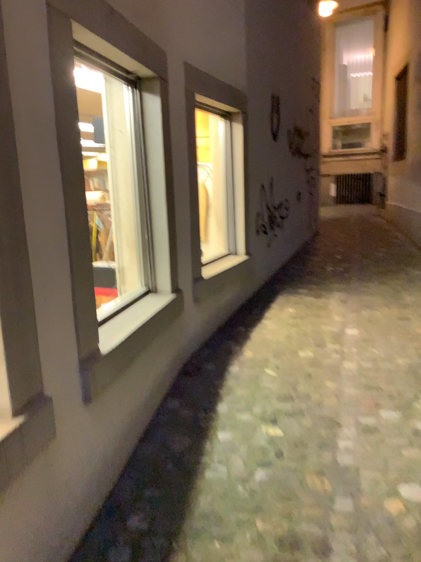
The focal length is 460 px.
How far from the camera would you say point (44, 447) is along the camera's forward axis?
4.61 ft

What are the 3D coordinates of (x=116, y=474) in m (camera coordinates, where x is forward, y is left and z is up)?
(1.95, 0.39, -0.84)

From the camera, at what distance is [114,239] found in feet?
8.80

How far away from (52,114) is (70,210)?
0.30 m

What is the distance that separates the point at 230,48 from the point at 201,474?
3083mm

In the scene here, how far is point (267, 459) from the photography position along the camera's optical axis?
1996 millimetres

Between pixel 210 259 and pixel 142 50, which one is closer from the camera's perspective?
pixel 142 50

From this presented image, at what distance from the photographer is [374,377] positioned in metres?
2.64

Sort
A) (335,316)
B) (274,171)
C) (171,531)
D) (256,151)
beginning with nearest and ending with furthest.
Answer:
(171,531), (335,316), (256,151), (274,171)

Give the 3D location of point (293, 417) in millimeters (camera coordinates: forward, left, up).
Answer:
(2287, -416, -703)

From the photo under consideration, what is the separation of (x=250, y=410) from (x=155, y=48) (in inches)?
74.6

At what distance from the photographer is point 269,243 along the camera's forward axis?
4477 millimetres

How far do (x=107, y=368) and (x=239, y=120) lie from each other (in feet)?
9.04

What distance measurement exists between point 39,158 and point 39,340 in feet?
1.79

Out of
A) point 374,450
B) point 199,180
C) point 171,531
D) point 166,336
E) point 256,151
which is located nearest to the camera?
point 171,531

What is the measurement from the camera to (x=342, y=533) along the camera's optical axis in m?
1.60

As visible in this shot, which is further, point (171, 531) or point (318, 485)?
point (318, 485)

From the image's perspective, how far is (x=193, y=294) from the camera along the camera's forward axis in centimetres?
298

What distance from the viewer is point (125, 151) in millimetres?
2607

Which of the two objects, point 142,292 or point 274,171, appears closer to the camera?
point 142,292

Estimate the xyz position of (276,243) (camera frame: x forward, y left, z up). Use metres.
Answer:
(4.74, -0.68, 0.32)

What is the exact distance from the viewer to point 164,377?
2562 millimetres

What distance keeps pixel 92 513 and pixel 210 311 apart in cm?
172
